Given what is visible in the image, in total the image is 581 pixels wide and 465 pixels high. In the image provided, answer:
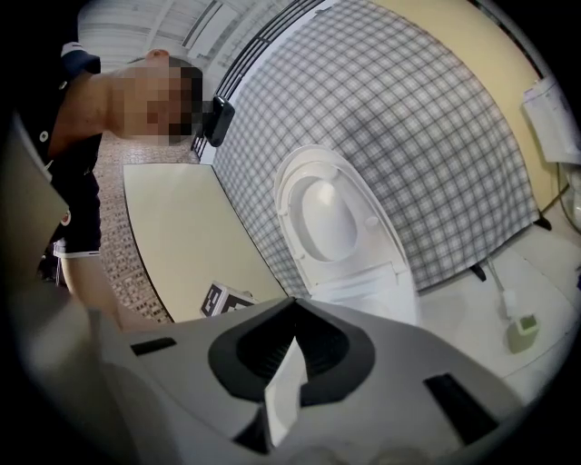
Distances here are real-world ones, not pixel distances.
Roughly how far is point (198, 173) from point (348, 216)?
4.472 feet

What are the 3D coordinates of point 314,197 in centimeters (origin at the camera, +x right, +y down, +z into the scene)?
(8.5, -12.8, 51.0)

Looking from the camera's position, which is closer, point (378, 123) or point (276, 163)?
point (378, 123)

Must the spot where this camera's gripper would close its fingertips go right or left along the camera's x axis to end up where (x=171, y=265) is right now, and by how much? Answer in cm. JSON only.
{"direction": "left", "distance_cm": 75.0}

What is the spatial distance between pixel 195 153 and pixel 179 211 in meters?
3.151

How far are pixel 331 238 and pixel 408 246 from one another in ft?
1.318

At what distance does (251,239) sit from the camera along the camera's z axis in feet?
4.077

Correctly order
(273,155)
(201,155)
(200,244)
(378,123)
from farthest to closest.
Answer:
(201,155) → (200,244) → (273,155) → (378,123)

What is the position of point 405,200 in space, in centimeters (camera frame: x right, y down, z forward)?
(48.7, -13.3, 48.8)

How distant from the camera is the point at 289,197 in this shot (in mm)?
517

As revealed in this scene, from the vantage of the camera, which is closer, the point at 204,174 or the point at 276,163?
the point at 276,163

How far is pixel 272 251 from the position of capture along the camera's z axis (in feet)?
3.661

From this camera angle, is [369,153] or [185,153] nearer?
[369,153]

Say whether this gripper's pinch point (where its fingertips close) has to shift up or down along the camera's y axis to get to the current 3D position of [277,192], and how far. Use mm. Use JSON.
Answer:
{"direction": "up", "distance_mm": 221}

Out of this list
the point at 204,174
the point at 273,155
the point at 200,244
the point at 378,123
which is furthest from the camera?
the point at 204,174

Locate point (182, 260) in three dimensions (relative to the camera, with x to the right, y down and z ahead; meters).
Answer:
(-0.720, 0.190, 0.750)

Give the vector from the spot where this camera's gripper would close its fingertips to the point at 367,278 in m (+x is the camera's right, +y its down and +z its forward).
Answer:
(0.242, 0.095, 0.281)

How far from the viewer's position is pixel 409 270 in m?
0.316

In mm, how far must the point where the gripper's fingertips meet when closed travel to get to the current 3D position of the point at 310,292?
469

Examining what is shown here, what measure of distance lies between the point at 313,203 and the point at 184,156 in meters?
3.863

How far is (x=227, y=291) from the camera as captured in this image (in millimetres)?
177

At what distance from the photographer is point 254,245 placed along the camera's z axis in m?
1.242

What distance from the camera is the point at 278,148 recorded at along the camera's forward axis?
2.372 ft

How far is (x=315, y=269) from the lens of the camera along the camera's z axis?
510 millimetres

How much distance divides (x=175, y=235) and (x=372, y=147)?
4.073 ft

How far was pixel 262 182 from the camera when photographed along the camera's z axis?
89.4 cm

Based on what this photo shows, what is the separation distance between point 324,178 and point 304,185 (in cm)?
10.7
